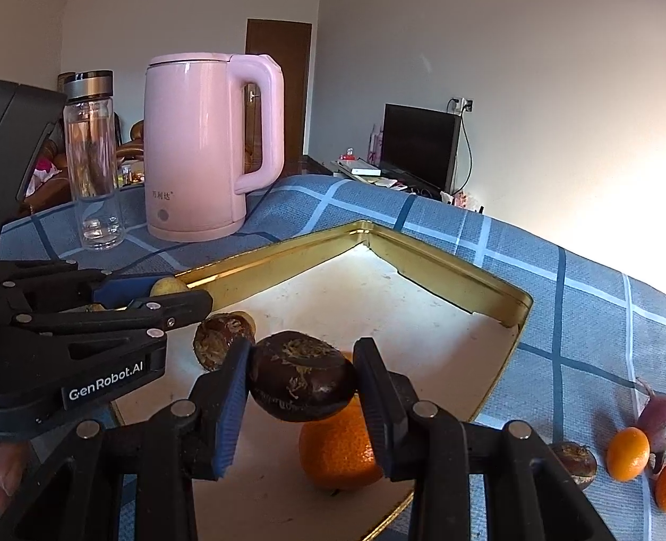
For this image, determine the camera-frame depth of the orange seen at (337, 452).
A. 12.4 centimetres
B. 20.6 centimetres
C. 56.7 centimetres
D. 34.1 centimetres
A
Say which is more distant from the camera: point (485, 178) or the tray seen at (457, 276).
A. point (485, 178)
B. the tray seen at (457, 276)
A
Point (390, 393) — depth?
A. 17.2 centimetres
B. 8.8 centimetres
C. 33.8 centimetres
B
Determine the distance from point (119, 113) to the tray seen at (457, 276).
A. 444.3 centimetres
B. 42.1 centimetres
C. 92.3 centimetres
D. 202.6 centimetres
A
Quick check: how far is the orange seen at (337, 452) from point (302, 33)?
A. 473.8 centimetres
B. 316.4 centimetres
A
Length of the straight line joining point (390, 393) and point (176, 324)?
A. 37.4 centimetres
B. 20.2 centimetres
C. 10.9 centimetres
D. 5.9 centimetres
C
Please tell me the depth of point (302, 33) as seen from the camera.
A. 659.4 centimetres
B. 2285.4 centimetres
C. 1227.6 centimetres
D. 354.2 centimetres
D
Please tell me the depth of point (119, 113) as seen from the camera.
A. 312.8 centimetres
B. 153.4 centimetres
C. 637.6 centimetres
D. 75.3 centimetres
A
